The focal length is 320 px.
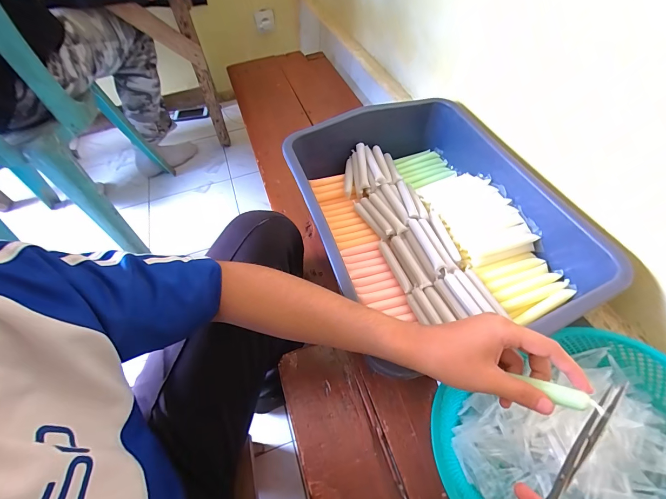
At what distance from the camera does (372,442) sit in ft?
1.453

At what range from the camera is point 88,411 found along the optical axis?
0.250 metres

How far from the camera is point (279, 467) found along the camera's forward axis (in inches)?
26.68

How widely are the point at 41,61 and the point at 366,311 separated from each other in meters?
0.871

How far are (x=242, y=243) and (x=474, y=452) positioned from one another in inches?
16.06

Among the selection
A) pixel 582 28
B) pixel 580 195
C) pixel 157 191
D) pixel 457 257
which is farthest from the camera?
pixel 157 191

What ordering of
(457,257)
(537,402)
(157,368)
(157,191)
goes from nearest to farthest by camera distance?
(537,402), (157,368), (457,257), (157,191)

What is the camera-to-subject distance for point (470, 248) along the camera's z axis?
0.529m

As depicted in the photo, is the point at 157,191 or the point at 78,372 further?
the point at 157,191

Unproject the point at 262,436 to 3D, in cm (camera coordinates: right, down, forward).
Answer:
(-15.5, 40.9, 70.4)

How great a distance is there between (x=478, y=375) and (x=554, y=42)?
0.795 metres

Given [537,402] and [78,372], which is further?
[537,402]

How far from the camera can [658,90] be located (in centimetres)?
72.5

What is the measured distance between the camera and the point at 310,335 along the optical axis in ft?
1.124

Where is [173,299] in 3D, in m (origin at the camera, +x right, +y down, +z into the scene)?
(-0.153, 0.049, 0.309)

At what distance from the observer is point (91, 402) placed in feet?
0.827

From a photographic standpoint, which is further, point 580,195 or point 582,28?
point 580,195

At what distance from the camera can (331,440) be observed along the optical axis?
1.475ft

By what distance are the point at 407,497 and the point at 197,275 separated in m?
0.380

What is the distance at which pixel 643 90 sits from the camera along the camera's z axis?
73.7 centimetres

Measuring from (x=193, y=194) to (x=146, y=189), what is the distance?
0.198 metres

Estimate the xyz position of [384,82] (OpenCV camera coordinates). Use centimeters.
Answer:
(14.1, -46.2, 88.8)

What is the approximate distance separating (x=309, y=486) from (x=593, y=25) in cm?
100.7
